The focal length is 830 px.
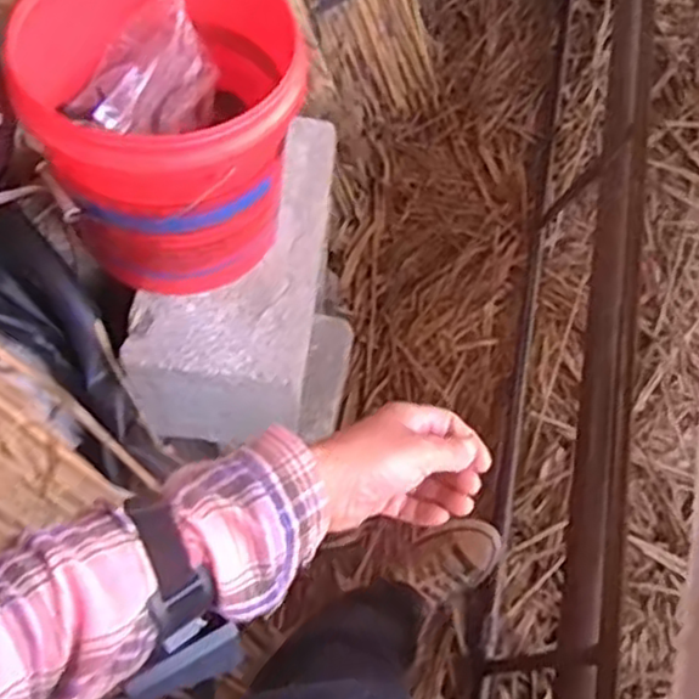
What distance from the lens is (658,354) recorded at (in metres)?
1.53

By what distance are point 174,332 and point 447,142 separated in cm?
101.6

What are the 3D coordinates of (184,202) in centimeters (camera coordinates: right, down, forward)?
(-15.0, -13.4, 75.2)

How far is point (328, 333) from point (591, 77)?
108.1 centimetres

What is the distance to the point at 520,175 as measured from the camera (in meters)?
1.73

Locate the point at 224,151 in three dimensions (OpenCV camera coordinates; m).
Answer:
(-0.109, -0.173, 0.721)

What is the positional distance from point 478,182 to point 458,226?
0.450ft

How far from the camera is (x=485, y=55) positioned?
188.6cm

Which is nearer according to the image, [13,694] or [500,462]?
[13,694]

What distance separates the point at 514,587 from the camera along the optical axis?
134.1 cm

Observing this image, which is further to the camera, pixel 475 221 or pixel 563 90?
pixel 563 90

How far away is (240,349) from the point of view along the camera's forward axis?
887 millimetres

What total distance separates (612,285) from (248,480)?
94.2cm

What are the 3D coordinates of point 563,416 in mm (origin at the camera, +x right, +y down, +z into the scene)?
(378, 118, 1481)

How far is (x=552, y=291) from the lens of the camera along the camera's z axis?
1.61m

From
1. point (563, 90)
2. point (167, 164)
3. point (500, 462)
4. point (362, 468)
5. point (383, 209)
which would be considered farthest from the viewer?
point (563, 90)

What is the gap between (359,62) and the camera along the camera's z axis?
155.3cm

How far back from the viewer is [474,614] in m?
1.29

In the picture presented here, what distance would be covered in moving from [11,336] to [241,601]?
22.93 inches

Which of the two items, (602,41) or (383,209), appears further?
(602,41)

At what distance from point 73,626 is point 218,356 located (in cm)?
50.4

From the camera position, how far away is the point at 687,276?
5.359ft

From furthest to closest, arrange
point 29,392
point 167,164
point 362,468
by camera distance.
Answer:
point 29,392
point 167,164
point 362,468
